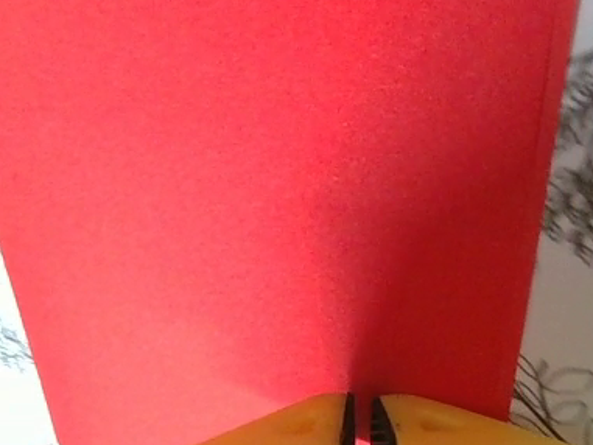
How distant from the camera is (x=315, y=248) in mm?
84

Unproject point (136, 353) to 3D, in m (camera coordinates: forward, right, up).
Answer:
(0.117, -0.029, -0.024)

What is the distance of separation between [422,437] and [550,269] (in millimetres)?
26

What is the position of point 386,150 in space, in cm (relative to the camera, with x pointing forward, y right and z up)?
(7.2, 1.1, 0.9)

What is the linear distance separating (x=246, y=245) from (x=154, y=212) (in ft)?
0.058

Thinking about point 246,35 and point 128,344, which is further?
point 128,344

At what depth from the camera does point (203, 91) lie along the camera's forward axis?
0.083 metres

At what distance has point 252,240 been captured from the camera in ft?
0.292

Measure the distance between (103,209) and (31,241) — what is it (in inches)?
1.02

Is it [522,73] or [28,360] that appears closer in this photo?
[522,73]

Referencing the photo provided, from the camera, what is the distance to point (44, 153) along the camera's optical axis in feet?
0.354

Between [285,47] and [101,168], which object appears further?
[101,168]

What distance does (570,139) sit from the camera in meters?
0.061

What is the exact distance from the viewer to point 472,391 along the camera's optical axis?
81mm

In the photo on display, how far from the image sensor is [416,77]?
0.217ft

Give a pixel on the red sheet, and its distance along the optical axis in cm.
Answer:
(265, 95), 7.8 cm

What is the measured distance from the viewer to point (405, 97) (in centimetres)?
6.8

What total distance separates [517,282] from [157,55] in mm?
56
